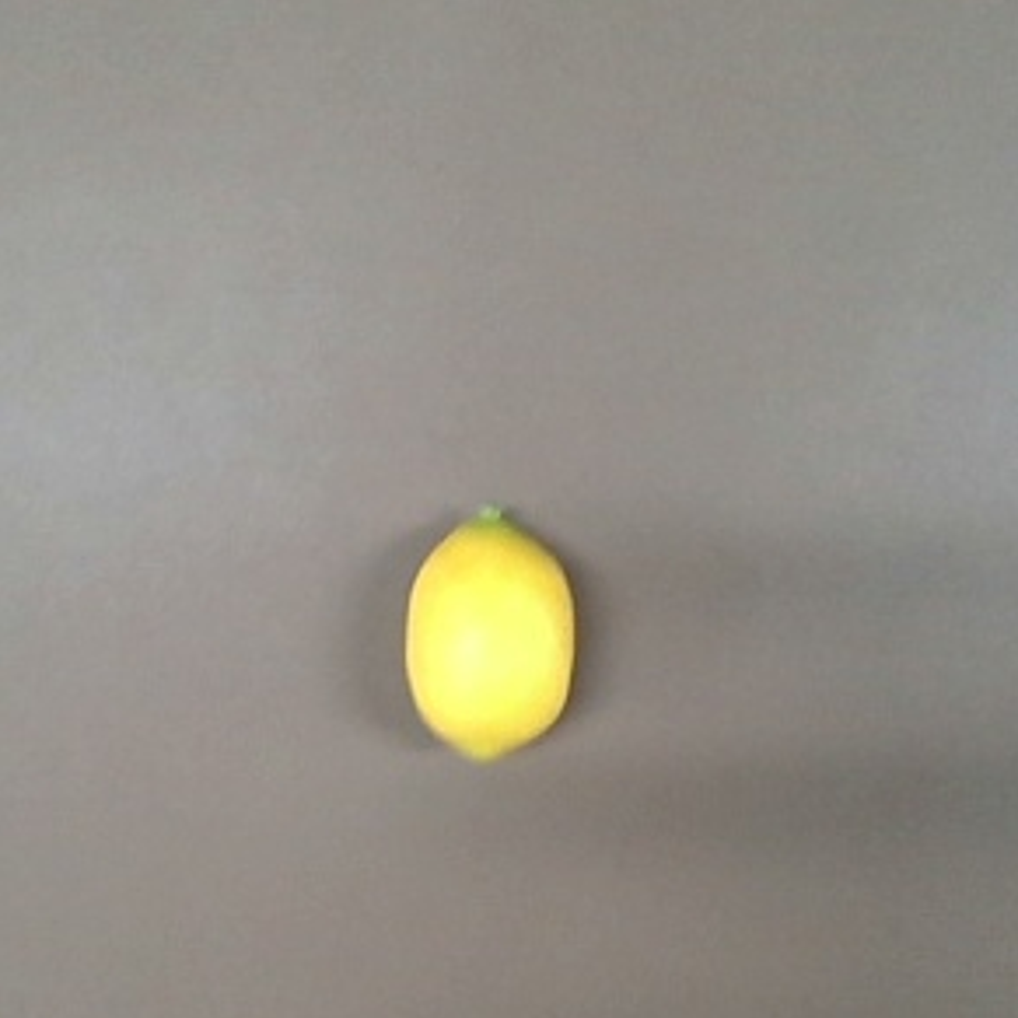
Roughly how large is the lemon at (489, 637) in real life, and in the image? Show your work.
Actual span ≈ 9.4 cm
Edge pixels: (489, 509), (489, 760)
Span in pixels = 760 - 509 = 251 px
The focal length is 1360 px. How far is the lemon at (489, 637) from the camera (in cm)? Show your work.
Depth = focal length × actual span / span in pixels = 1360 × 9.4 / 251 = 50.9 cm
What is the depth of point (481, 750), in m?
0.511
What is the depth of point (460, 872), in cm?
55.5
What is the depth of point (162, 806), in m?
0.554
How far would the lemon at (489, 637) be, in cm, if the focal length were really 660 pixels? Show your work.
Depth = focal length × actual span / span in pixels = 660 × 9.4 / 251 = 24.7 cm
